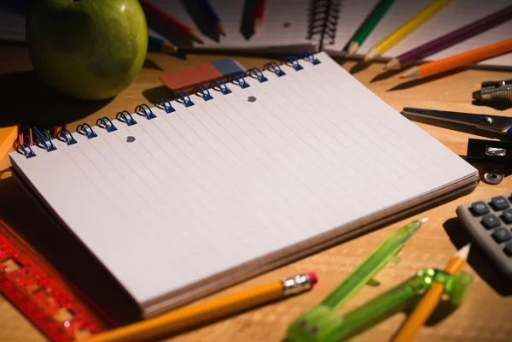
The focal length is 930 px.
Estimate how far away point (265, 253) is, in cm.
49.6
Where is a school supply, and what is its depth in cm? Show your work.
Pixel: (235, 179)
Edge pixels: (47, 207), (443, 145)
Apparent size = √((443 - 47)² + (207 - 145)²) = 401 px
True size ≈ 23.0 cm
Distance = focal length · true size / apparent size = 930 · 23.0 / 401 = 53.3 cm
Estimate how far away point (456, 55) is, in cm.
65.4
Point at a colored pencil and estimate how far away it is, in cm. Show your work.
Pixel: (161, 45)
Edge pixels: (148, 40), (177, 51)
Apparent size = √((177 - 148)² + (51 - 40)²) = 31 px
True size ≈ 2.3 cm
Distance = focal length · true size / apparent size = 930 · 2.3 / 31 = 69.0 cm
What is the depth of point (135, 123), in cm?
57.0
